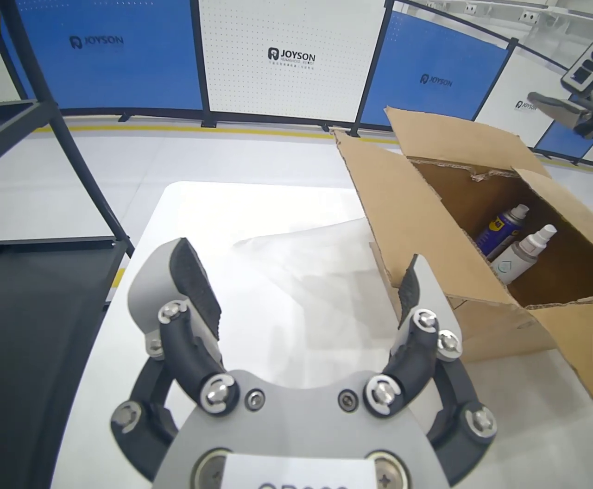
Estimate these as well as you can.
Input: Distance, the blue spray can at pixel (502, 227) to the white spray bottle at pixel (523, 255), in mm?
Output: Estimated: 89 millimeters.
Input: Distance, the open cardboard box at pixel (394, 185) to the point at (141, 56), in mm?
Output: Estimated: 2489 millimeters.
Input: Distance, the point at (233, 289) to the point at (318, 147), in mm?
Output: Estimated: 2074 millimeters.
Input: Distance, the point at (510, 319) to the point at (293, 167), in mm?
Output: Estimated: 1791 millimeters.
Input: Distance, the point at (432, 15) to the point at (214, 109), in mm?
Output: Estimated: 2201 millimeters.
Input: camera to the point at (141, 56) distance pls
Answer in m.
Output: It's 1.663 meters away.
